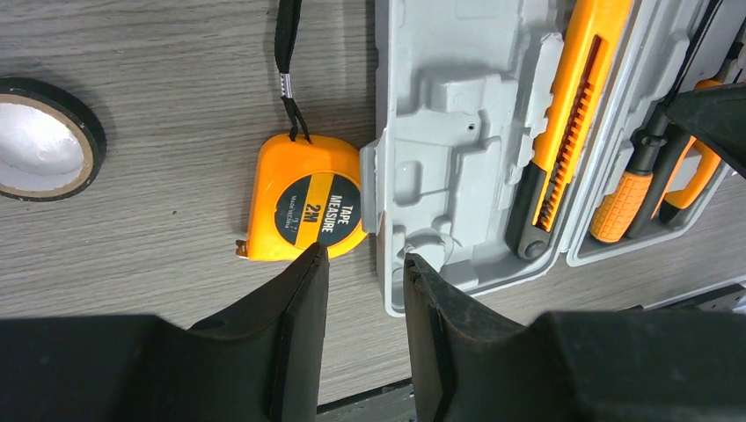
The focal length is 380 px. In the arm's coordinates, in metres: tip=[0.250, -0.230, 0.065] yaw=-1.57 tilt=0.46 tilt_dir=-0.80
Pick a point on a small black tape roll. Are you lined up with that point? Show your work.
Small black tape roll: at (29, 179)
Where the gripper would land: (340, 213)
Offset right in the image: about -0.113 m
Offset up in the image: about 0.031 m
Image right, in the arm's axes = (cos(yaw), sin(yaw)) = (cos(-1.57), sin(-1.57)) = (0.001, -1.000)
Image up, in the arm's axes = (-sin(yaw), cos(yaw)) = (1.000, 0.001)
Move = offset right * image right + offset up * image up = -0.113 * (0.001, -1.000) + 0.031 * (1.000, 0.001) = (0.031, 0.113) m
Goal = tip + move = (0.250, -0.230) + (0.031, 0.113) = (0.281, -0.117) m
Length of the move = sqrt(0.031^2 + 0.113^2) = 0.117 m
Lined up (within 0.02 m)? 0.117 >= 0.02, so no
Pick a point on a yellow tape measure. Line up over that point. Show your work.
Yellow tape measure: at (306, 182)
Where the gripper would land: (340, 213)
Offset right in the image: about -0.014 m
Offset up in the image: about 0.018 m
Image right, in the arm's axes = (cos(yaw), sin(yaw)) = (cos(-1.57), sin(-1.57)) = (0.001, -1.000)
Image up, in the arm's axes = (-sin(yaw), cos(yaw)) = (1.000, 0.001)
Move = offset right * image right + offset up * image up = -0.014 * (0.001, -1.000) + 0.018 * (1.000, 0.001) = (0.018, 0.014) m
Goal = tip + move = (0.250, -0.230) + (0.018, 0.014) = (0.268, -0.216) m
Length of the move = sqrt(0.018^2 + 0.014^2) = 0.023 m
Lined up before the move (within 0.02 m)? 0.023 >= 0.02, so no
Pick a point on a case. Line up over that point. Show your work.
Case: at (470, 52)
Where the gripper would land: (340, 213)
Offset right in the image: about 0.065 m
Offset up in the image: about 0.066 m
Image right, in the arm's axes = (cos(yaw), sin(yaw)) = (cos(-1.57), sin(-1.57)) = (0.001, -1.000)
Image up, in the arm's axes = (-sin(yaw), cos(yaw)) = (1.000, 0.001)
Move = offset right * image right + offset up * image up = 0.065 * (0.001, -1.000) + 0.066 * (1.000, 0.001) = (0.066, -0.065) m
Goal = tip + move = (0.250, -0.230) + (0.066, -0.065) = (0.316, -0.295) m
Length of the move = sqrt(0.066^2 + (-0.065)^2) = 0.093 m
Lined up before the move (within 0.02 m)? 0.093 >= 0.02, so no
